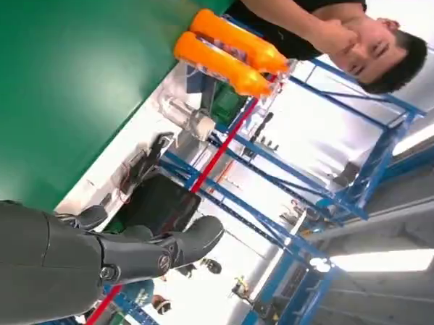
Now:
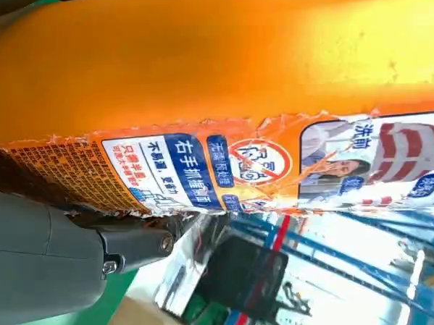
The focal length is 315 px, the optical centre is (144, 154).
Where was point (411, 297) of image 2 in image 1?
[286, 243]
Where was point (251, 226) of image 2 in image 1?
[178, 168]
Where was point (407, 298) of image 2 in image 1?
[283, 244]
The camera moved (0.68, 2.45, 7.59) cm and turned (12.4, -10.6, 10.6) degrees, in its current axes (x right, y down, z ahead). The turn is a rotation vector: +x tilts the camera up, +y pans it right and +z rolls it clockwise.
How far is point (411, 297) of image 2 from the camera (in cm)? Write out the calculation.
In image 1: (286, 243)
Lens distortion: small
Without the rotation = (286, 243) rotated by (-12.4, 10.6, -10.6) degrees = (405, 298)
Parallax in x = 405 - 411 = -6 px, too small to triangulate
Depth by eye ≈ 196.4 cm
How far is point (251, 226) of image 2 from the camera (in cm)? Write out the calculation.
In image 1: (178, 168)
Lens distortion: small
Without the rotation = (178, 168) rotated by (-12.4, 10.6, -10.6) degrees = (250, 227)
Parallax in x = 250 - 251 = -1 px, too small to triangulate
Depth by eye ≈ 219.8 cm
